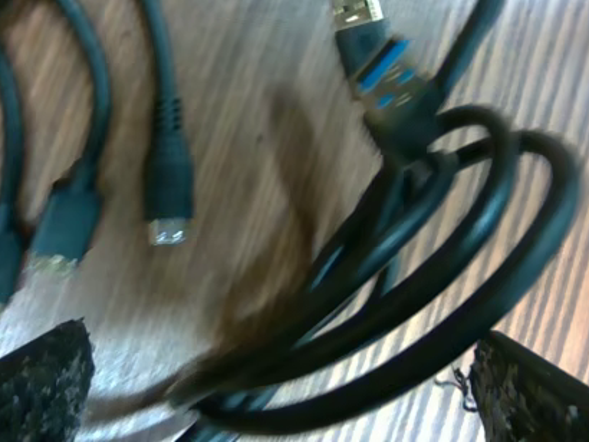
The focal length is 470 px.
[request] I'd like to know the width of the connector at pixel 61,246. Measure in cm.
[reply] 1.4 cm
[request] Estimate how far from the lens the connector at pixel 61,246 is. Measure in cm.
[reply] 13.4 cm
